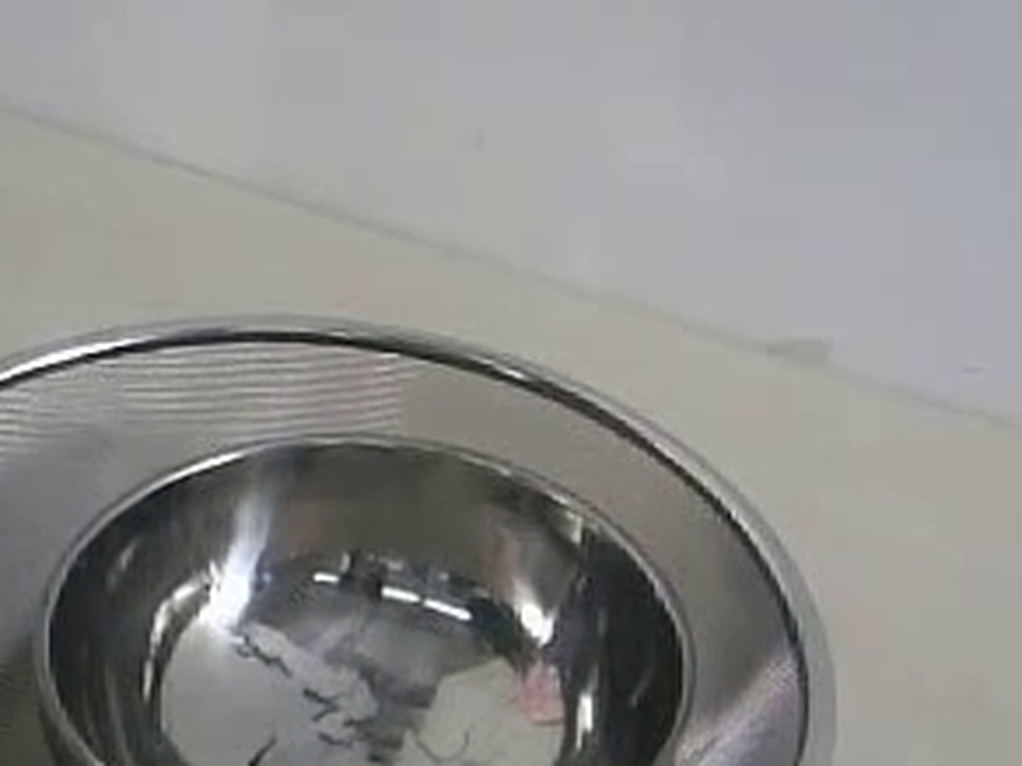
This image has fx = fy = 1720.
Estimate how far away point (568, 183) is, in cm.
60.3
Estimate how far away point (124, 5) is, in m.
0.623
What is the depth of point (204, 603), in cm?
42.1
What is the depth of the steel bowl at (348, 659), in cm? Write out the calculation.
Real size ≈ 14.5 cm
Opposite edges: (60, 761), (675, 611)
Size in pixels = √((675 - 60)² + (761 - 611)²) = 633 px
Depth = focal length · real size / size in pixels = 1720 · 14.5 / 633 = 39.4 cm
